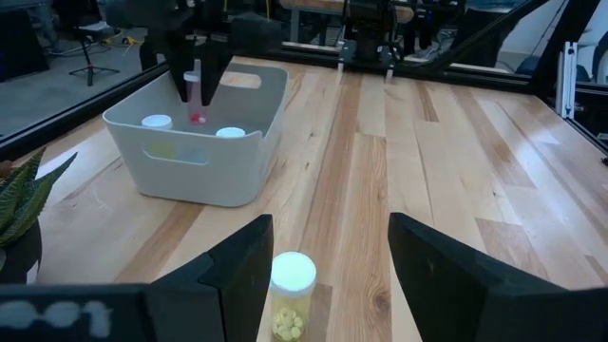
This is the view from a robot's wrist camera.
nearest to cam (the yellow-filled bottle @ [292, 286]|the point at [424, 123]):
yellow-filled bottle @ [292, 286]
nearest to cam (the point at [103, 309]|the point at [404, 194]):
point at [103, 309]
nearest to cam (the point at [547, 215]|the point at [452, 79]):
point at [547, 215]
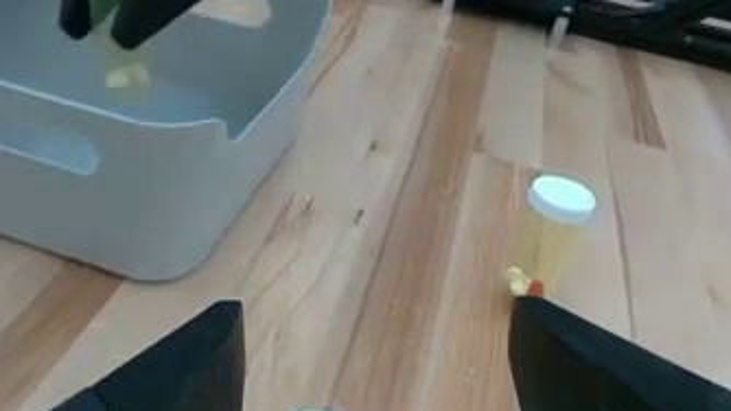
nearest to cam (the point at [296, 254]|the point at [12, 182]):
point at [12, 182]
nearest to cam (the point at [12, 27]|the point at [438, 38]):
point at [12, 27]
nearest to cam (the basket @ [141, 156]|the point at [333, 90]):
basket @ [141, 156]
